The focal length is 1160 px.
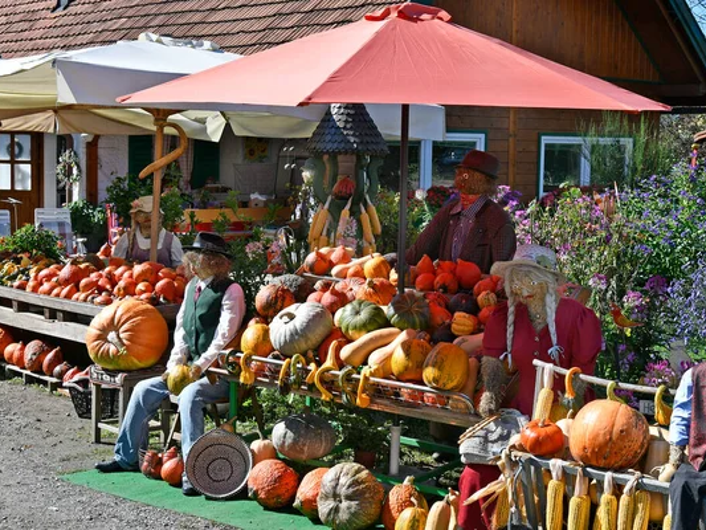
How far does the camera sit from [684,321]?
25.8ft

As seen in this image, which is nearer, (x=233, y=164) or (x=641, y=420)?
(x=641, y=420)

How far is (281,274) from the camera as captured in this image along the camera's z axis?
8505 millimetres

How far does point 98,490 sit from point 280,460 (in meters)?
1.12

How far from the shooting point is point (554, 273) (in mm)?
6029

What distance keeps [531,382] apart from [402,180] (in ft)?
5.26

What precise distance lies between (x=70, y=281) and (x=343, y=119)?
3.59 m

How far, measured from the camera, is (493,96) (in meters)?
5.59

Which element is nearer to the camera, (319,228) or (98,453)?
(98,453)

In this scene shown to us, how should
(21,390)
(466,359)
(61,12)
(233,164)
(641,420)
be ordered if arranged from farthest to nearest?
(61,12)
(233,164)
(21,390)
(466,359)
(641,420)

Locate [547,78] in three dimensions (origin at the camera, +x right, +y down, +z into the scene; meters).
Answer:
(0.99, -0.95, 5.93)

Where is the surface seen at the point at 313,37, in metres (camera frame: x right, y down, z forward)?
(-0.24, -1.39, 7.12)

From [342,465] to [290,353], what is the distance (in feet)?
2.61

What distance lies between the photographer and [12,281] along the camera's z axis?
1073 centimetres

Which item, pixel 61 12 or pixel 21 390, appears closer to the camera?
pixel 21 390

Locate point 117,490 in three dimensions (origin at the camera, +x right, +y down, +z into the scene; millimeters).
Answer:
(-1436, 1375, 7079)

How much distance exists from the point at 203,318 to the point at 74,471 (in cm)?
132

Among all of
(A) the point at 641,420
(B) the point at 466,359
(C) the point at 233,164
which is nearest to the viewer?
(A) the point at 641,420

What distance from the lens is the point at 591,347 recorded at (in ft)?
19.5

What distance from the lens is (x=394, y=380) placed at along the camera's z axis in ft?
20.8

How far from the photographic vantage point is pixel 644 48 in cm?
1716

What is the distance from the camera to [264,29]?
644 inches

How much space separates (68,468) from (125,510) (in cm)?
114
